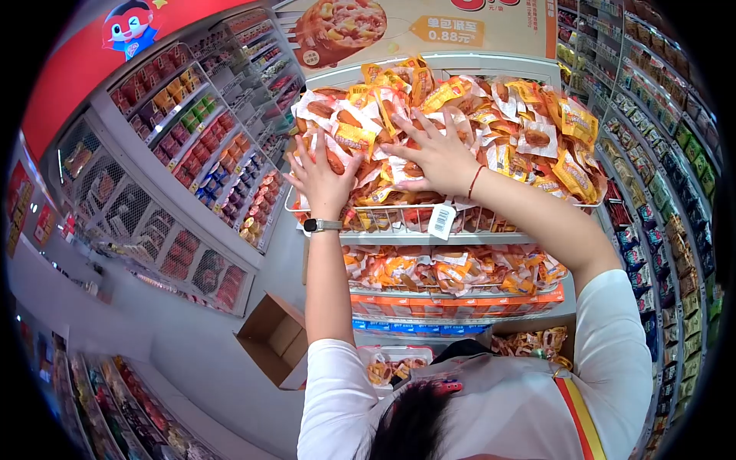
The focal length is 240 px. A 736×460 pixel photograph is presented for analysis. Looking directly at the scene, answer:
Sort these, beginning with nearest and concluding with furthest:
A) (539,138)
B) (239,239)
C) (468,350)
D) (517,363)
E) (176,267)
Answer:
(517,363) → (539,138) → (468,350) → (176,267) → (239,239)

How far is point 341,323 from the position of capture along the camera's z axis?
388 mm

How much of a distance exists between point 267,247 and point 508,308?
2009mm

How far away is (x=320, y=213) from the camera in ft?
1.306

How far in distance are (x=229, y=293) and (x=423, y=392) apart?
195.6 centimetres

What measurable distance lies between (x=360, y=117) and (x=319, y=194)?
16.2cm

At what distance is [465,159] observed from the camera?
1.074 feet

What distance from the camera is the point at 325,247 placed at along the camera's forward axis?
0.393 metres

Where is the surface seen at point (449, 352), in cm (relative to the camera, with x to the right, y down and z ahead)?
(22.4, 33.9, 57.2)

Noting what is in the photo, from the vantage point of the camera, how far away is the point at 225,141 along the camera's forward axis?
1626mm

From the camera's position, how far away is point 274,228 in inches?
86.64

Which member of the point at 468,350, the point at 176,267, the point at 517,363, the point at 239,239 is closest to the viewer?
the point at 517,363

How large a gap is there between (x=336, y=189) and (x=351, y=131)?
108 millimetres

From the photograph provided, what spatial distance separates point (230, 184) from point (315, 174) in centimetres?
174.8

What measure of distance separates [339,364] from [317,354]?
41 mm

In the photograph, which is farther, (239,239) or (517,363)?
(239,239)

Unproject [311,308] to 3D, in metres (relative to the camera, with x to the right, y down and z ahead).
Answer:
(-0.100, 0.135, 0.389)

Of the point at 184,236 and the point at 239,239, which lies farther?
the point at 239,239

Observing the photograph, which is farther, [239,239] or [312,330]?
[239,239]

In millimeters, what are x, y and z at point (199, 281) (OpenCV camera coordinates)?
(-1253, 378, 1393)

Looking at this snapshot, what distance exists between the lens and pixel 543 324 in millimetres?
764

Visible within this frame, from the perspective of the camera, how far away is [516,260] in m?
0.559

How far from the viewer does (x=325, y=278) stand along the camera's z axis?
1.275ft
